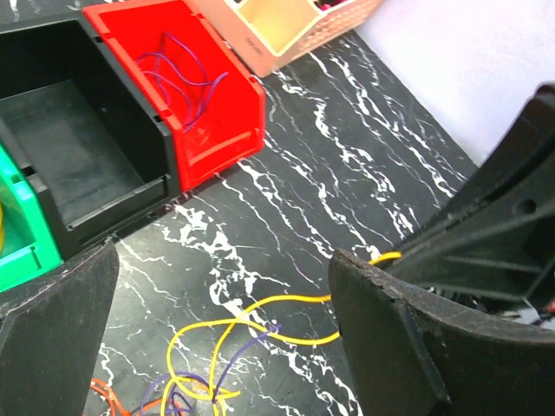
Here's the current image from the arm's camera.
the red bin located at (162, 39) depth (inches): 16.4
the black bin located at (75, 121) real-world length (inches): 7.2
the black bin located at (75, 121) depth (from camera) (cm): 36.9
